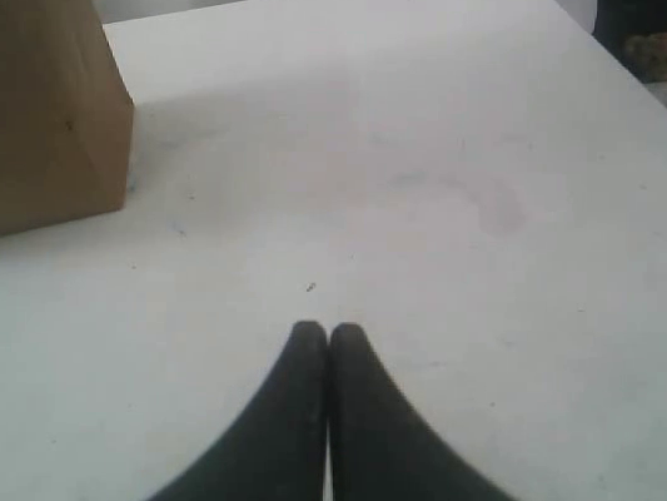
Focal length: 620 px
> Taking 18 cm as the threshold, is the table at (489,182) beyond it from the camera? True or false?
True
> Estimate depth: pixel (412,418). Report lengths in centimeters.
Close to 8 cm.
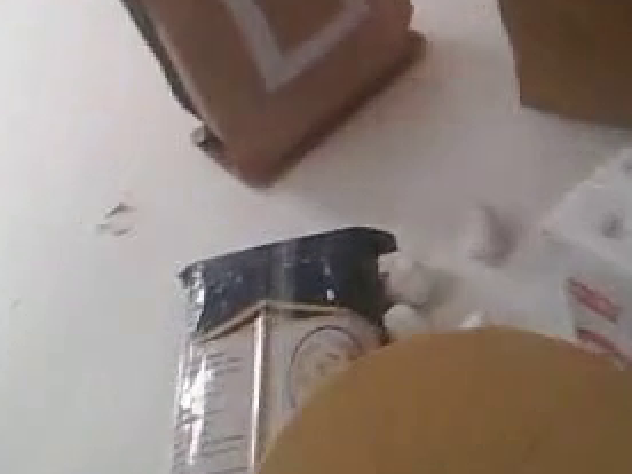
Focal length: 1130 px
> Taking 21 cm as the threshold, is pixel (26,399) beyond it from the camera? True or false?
True
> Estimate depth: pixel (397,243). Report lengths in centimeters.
Close to 49 cm.
